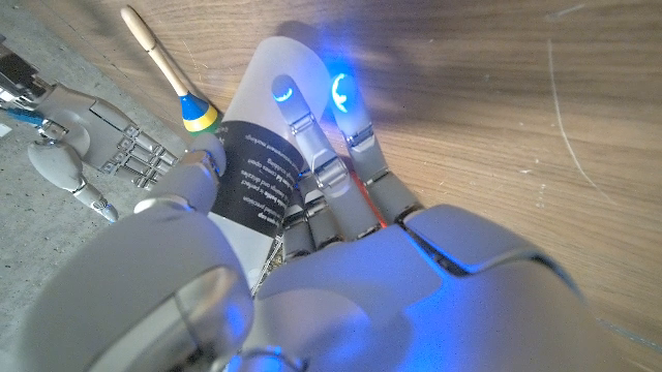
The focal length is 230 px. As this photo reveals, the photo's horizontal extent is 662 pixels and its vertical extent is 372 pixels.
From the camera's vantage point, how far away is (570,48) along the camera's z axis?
0.094 m

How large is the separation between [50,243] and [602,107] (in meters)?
1.143

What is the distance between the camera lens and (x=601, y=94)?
101 mm

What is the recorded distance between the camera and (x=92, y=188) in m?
0.335

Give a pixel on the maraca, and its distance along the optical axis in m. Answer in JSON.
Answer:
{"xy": [197, 112], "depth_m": 0.351}

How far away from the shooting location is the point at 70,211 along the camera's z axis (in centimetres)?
71.3

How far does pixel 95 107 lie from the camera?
13.08 inches

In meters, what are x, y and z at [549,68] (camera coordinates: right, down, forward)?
(0.100, -0.050, 0.103)

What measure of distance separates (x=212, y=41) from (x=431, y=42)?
21.6cm

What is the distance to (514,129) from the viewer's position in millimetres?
135

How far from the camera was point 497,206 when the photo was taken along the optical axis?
19.7 cm

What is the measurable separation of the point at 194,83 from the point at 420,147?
34.7 cm

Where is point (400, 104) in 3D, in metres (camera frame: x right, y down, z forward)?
(0.054, -0.057, 0.167)

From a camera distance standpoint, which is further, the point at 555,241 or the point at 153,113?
the point at 153,113

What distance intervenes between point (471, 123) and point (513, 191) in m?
0.069

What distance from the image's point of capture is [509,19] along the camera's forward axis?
0.319 ft

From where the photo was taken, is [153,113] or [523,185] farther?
[153,113]

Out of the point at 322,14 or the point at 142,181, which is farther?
the point at 142,181

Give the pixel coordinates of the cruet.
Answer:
(263, 123)
